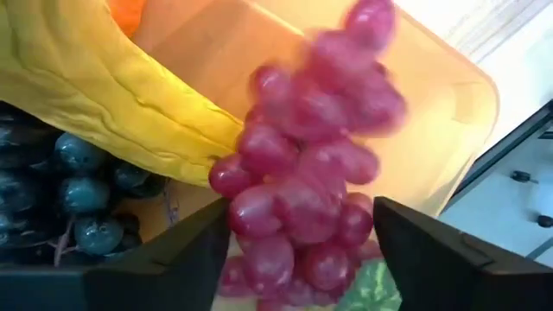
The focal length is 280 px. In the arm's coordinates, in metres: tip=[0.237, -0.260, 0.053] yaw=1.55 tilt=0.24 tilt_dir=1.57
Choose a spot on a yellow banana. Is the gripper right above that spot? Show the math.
Yellow banana: pixel (112, 95)
Going straight down, the gripper lands at: (304, 207)
Error right in the picture ≈ -0.061 m
Error up in the picture ≈ 0.045 m
Picture right, in the arm's axes = (cos(yaw), sin(yaw)) = (cos(1.55), sin(1.55)) = (0.021, 1.000)
Picture up, in the arm's axes = (-sin(yaw), cos(yaw)) = (-1.000, 0.021)
Move = error right × picture right + error up × picture up = -0.061 × (0.021, 1.000) + 0.045 × (-1.000, 0.021) = (-0.046, -0.060) m
Target = tip + move = (0.237, -0.260) + (-0.046, -0.060) = (0.191, -0.320) m
Distance to move = √((-0.046)² + (-0.060)²) = 0.076 m
Lined up (within 0.02 m)? 0.076 ≥ 0.02, so no
